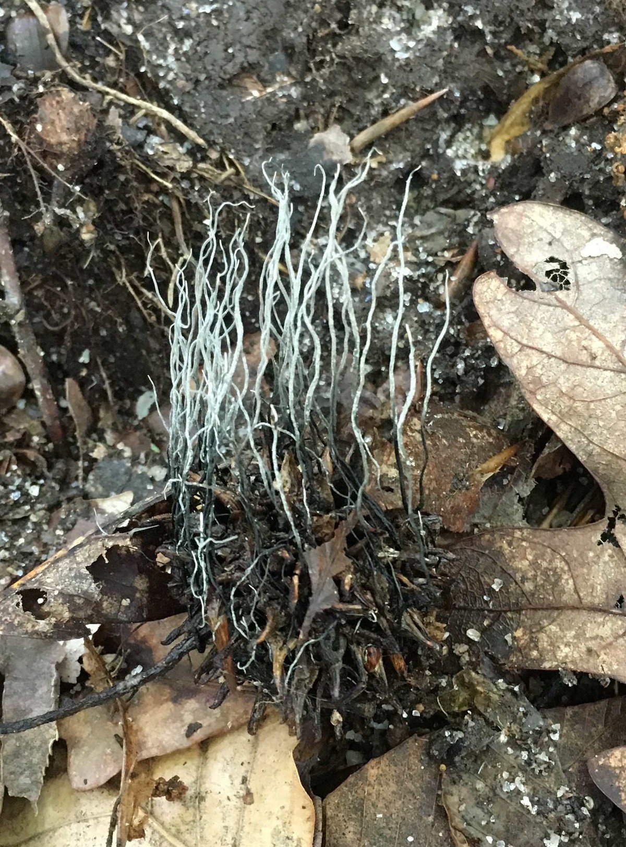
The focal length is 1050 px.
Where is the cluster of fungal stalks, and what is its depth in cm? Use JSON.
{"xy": [287, 455], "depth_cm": 20.2}
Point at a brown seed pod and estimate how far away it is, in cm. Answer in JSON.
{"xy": [62, 126], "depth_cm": 23.1}
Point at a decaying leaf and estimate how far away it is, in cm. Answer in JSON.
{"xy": [150, 713], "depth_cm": 22.0}
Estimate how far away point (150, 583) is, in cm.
21.8
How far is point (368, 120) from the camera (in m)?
0.235
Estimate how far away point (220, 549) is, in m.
0.202
